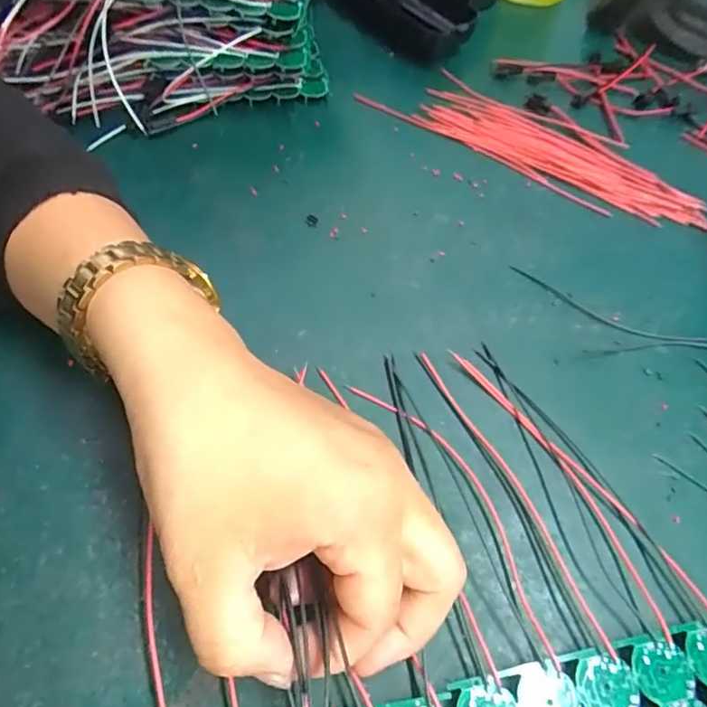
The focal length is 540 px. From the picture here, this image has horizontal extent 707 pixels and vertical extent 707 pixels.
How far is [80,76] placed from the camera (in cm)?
32.1

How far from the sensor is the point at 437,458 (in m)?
0.23

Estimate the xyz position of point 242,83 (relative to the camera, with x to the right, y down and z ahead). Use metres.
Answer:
(-0.071, -0.173, 0.350)

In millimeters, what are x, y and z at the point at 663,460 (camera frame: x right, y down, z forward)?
(136, 47, 239)

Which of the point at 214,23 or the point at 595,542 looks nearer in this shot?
the point at 595,542

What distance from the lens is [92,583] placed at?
19.8cm

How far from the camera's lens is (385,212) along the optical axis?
31.5cm

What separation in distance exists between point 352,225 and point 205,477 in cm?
19.5

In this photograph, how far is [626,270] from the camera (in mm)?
298

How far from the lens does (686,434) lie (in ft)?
0.81

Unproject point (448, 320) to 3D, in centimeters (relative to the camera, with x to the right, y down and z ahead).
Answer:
(4.8, -1.7, 27.4)

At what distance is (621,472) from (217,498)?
176 mm

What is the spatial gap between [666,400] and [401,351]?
127 millimetres

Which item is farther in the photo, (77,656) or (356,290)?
(356,290)

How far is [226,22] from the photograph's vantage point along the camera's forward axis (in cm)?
31.8

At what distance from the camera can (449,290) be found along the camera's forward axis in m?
0.29

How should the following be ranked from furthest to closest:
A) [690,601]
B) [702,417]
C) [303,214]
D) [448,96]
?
[448,96], [303,214], [702,417], [690,601]

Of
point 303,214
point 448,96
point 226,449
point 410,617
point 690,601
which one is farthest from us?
point 448,96

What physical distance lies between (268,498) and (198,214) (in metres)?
0.21

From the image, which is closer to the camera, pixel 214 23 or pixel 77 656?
pixel 77 656

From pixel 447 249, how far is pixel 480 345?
0.07m

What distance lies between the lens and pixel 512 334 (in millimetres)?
272

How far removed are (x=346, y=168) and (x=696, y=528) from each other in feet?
0.86
